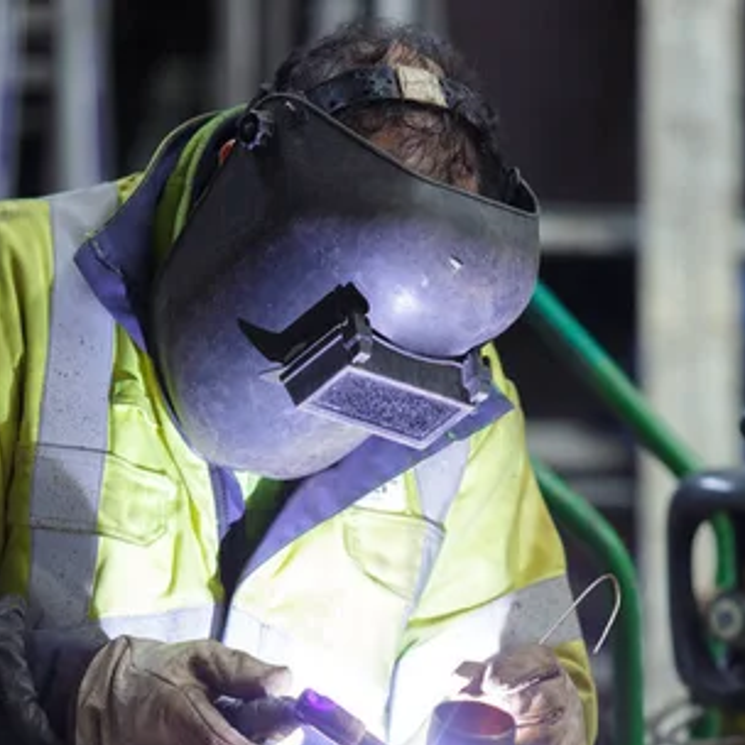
The surface at 155,395 — depth? Roughly is fine.
around 257 centimeters
Quick one: depth of the welding helmet? Roughly is fine.
around 242 centimeters
Is the surface at 211,721 at less than 380 centimeters from the camera?
yep
What's the distance from my viewpoint to the surface at 447,219? Roughly is fine.
around 237 centimeters
